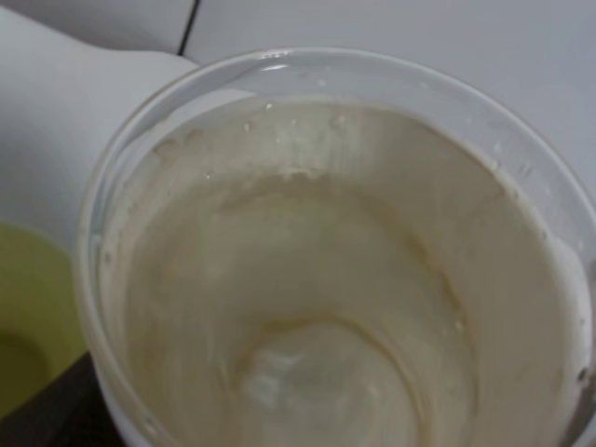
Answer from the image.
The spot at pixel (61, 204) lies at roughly 343 millimeters from the camera.
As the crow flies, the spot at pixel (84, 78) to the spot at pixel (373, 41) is 204 millimeters.
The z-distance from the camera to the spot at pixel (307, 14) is 410 millimeters.
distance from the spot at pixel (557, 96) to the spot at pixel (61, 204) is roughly 353 millimeters
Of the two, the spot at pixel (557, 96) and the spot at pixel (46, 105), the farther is the spot at pixel (557, 96).
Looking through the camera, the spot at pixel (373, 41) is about 417 millimeters away.
